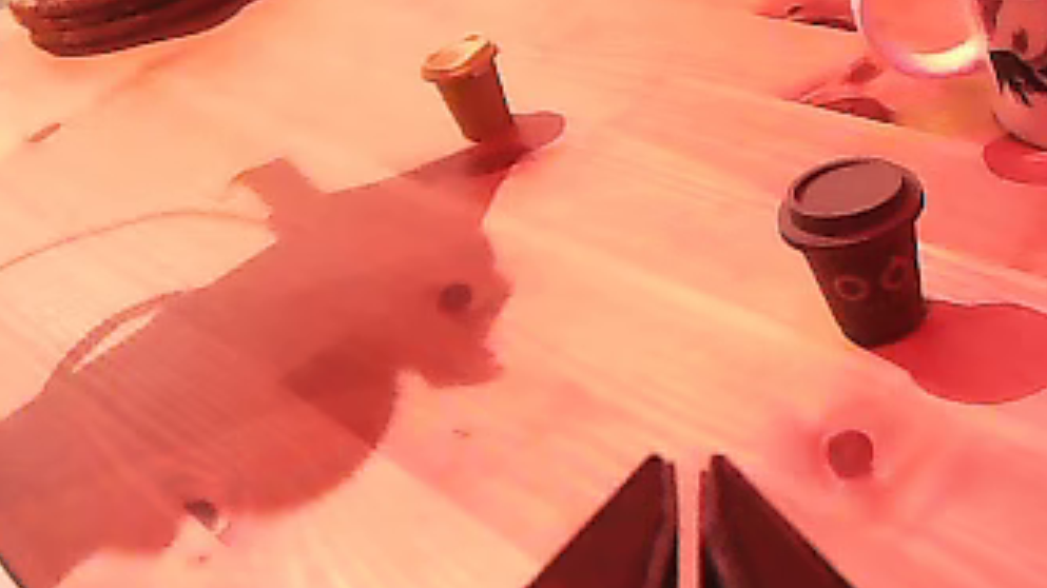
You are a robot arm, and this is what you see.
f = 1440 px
**Tell me the actual length of the dark capsule. (in centimetres)**
About 4.8 centimetres.

**Jaw opening for the dark capsule? (in centimetres)**
About 3.0 centimetres.

**Looking at this photo, what's the depth of the dark capsule? (in centimetres)**
About 35.5 centimetres.

